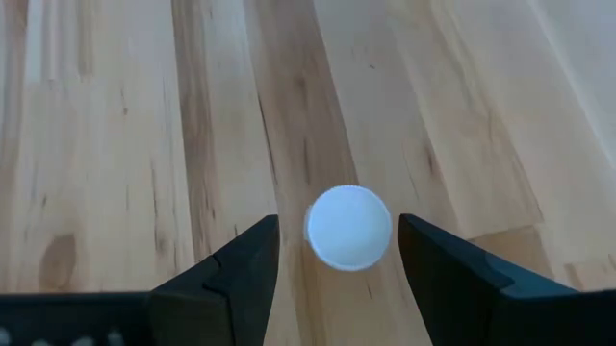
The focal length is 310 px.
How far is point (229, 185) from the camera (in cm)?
16.0
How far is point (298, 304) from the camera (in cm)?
14.6
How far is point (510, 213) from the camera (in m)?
0.159
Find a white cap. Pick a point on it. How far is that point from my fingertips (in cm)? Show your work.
Where the fingertips would meet: pixel (344, 227), depth ≈ 10.9 cm
White cap: pixel (348, 228), depth ≈ 9.8 cm
Ahead = object depth - fingertip depth = 9.8 - 10.9 = -1.1 cm
Right of the fingertips ≈ 0.0 cm
Down from the fingertips ≈ -0.2 cm
Total distance = √(ahead² + right² + down²) = √((-1.1)² + 0.0² + (-0.2)²) = 1.1 cm
